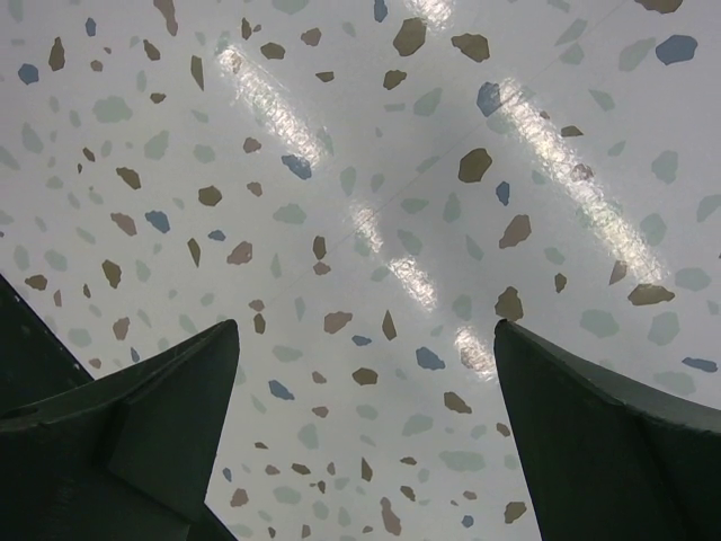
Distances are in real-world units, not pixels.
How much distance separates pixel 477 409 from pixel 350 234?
128mm

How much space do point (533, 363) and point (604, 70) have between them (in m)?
0.161

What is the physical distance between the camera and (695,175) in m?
0.205

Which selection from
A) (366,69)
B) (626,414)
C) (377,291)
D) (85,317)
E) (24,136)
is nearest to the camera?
(626,414)

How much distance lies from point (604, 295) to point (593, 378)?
0.154 m

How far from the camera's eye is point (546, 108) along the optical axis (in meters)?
0.212

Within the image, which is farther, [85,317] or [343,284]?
[85,317]

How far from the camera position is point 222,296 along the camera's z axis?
0.933 ft

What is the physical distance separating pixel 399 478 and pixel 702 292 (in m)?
0.205

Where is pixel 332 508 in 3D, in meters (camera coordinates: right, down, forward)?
(-0.026, 0.163, 0.310)

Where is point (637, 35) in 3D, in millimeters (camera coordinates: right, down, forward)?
(120, -108, 196)

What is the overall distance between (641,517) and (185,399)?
0.313ft

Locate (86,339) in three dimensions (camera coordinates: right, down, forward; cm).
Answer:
(-20.8, 4.6, 32.2)

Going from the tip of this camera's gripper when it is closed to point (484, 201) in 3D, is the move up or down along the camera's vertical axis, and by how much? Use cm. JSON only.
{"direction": "up", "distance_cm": 5.7}

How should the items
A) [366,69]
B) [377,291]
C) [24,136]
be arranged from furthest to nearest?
[24,136]
[377,291]
[366,69]

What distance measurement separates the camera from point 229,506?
33.4 cm

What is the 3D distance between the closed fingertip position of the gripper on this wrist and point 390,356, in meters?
0.123

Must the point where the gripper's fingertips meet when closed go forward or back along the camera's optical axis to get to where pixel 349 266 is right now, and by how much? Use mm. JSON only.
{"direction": "forward", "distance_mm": 108}

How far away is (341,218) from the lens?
25.1 cm

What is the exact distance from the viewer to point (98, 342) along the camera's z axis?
32.0 centimetres

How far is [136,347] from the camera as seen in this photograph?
31.3 cm

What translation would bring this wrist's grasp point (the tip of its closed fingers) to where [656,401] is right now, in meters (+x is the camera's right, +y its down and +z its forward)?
(0.054, 0.005, -0.069)

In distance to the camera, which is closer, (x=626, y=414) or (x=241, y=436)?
(x=626, y=414)

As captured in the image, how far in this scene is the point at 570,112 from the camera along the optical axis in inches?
8.27

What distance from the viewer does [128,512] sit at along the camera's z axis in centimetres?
8.1

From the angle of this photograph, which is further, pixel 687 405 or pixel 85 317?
pixel 85 317

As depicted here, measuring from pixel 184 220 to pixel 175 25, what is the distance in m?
0.110
